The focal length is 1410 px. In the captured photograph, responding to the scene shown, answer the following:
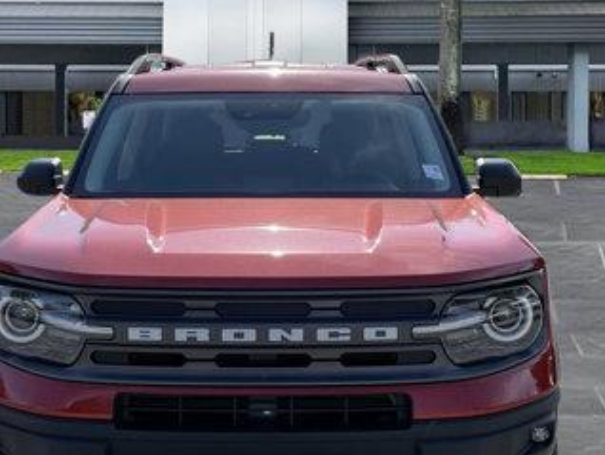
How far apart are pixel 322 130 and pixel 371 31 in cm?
3087

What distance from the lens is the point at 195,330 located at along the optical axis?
4.69 metres

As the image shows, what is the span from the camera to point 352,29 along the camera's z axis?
3706 centimetres

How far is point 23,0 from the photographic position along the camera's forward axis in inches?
1530

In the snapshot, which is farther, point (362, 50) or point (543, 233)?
point (362, 50)

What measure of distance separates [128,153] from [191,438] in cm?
208

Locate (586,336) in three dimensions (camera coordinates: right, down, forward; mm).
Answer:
(2009, 766, 9989)

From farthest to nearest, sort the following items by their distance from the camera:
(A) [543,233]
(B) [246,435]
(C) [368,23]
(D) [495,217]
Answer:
(C) [368,23], (A) [543,233], (D) [495,217], (B) [246,435]

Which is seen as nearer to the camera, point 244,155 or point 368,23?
point 244,155

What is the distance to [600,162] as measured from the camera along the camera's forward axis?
2242 cm

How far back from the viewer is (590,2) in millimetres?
37681

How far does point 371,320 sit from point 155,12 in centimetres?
3435

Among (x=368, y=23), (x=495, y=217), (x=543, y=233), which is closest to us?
(x=495, y=217)

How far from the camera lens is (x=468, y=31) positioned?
1448 inches

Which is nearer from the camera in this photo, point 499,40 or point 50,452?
point 50,452

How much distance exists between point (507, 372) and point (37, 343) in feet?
5.29

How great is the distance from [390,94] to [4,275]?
233 cm

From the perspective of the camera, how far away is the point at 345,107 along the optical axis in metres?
6.58

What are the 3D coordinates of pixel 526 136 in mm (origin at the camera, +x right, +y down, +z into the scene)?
(8218, -3358, 51991)

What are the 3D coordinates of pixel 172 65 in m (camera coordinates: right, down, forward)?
(-0.70, -0.87, 7.60)

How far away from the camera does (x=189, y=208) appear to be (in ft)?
18.4

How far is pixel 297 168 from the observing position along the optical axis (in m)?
6.26

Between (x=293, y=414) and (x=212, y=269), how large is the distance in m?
0.56
